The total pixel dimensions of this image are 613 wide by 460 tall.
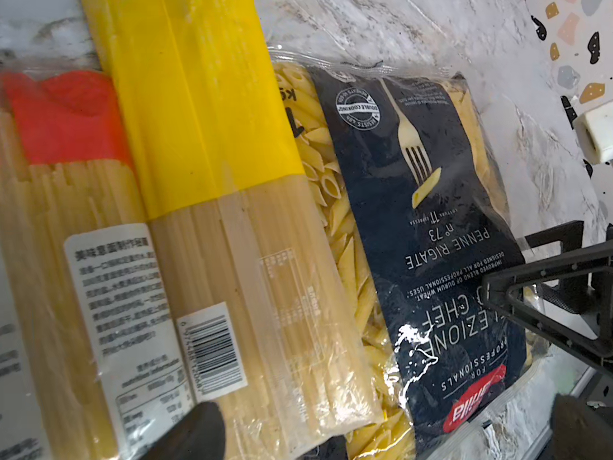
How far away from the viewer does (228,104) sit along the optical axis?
199 mm

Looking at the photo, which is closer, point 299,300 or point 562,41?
point 299,300

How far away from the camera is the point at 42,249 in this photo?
0.562 ft

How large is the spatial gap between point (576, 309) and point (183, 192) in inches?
8.98

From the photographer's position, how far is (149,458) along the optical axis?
85mm

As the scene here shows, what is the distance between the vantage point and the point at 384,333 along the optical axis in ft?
0.677

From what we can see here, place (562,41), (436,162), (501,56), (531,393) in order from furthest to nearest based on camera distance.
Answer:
(562,41) → (501,56) → (531,393) → (436,162)

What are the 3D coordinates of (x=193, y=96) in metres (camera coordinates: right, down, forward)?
(-0.053, -0.062, 0.201)

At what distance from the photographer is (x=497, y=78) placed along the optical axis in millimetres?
415

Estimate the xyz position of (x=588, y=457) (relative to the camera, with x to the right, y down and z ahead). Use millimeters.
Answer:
(57, 43, 67)

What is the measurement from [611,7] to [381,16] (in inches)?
16.41

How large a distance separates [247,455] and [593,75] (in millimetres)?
654

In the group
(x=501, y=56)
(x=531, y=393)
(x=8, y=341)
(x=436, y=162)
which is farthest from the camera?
(x=501, y=56)

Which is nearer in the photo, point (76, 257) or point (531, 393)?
point (76, 257)

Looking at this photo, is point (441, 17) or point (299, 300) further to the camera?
point (441, 17)

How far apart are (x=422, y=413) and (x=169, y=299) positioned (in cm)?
14.5

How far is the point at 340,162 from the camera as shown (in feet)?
0.728

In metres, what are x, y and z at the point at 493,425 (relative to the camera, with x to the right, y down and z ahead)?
(0.154, 0.152, 0.291)

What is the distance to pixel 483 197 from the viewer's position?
0.255 meters

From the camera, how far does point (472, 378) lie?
22.2 cm

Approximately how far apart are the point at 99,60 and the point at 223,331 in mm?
142

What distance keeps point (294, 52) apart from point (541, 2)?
20.65 inches

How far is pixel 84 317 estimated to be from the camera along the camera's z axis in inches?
6.79
